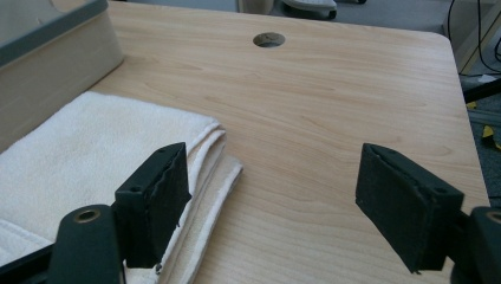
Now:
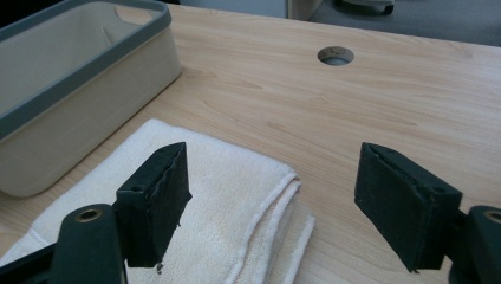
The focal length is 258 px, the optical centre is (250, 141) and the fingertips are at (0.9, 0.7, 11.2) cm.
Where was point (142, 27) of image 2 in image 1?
[75, 9]
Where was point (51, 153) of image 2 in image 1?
out of view
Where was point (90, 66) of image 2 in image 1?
[18, 43]
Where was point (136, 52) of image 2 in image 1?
[71, 34]
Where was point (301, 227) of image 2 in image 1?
[228, 171]
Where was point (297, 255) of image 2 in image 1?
[222, 191]
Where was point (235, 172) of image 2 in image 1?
[165, 125]
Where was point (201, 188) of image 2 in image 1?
[135, 143]
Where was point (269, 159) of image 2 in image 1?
[196, 114]
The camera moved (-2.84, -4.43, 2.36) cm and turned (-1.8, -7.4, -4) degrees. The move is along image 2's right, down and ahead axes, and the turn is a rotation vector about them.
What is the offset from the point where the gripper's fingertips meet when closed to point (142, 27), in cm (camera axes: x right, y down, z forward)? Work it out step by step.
Match in image 1: (75, 9)
Lens distortion: small
With the camera's turn undone = (75, 9) rotated by (1.8, 7.4, 4) degrees = (127, -2)
Disparity in y = -2 - 27 = -29 px
Pixels from centre = -2 - 141 = -143 px
Depth = (focal length × move down - pixels from centre × move ahead) / disparity = (258 × (-4.43) - (-143) × 2.36) / (-29) = (-1142.94 - (-337.48)) / (-29) = -805.46 / (-29) = 27.8 cm
Right of the camera = (x - centre x) × depth / focal length = (142 - 250) × 27.8 / 258 = -11.6 cm
Down from the camera = (y - centre y) × depth / focal length = (27 - 141) × 27.8 / 258 = -12.3 cm
From the fingertips = (right, down, depth) - fingertips = (-11.6, -12.3, 27.8) - (0.9, 0.7, 11.2) = (-12.5, -13.0, 16.6) cm
Would the fingertips close on that exact spot? no
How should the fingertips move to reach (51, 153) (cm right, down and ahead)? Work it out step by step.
Match in image 1: out of view, so can't triangulate
Depth by eye ≈ 24.5 cm
Right of the camera ≈ -19.1 cm
Down from the camera ≈ 1.1 cm
From the fingertips = (right, down, depth) - fingertips = (-19.1, 1.1, 24.5) - (0.9, 0.7, 11.2) = (-20.0, 0.4, 13.3) cm
Would the fingertips close on that exact spot? no
